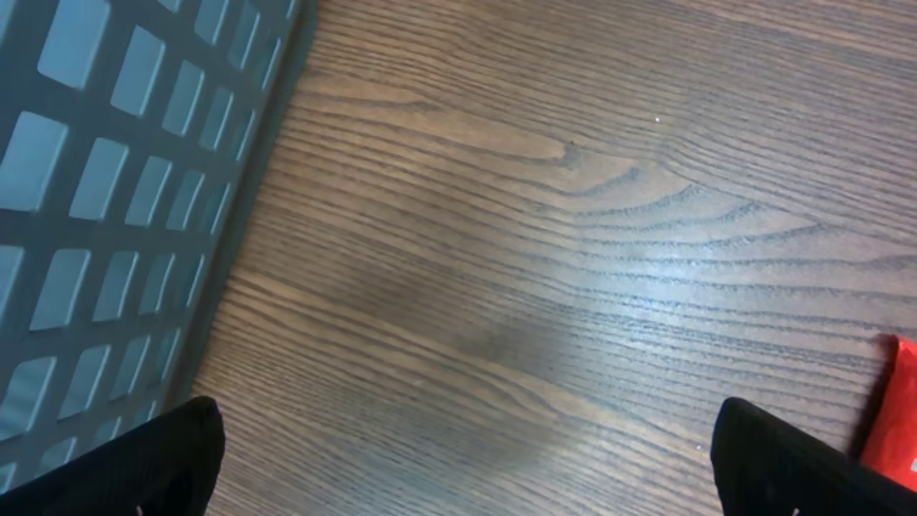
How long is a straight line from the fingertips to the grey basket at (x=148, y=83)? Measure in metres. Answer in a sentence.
The gap from the gripper tips to the grey basket is around 0.148 meters.
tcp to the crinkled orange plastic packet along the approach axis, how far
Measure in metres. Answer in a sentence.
The approach depth from the fingertips to the crinkled orange plastic packet is about 0.081 meters.
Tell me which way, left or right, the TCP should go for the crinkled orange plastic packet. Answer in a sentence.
To reach the crinkled orange plastic packet, the hand has to go right.
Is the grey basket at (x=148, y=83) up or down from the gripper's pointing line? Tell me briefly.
The gripper should go up.
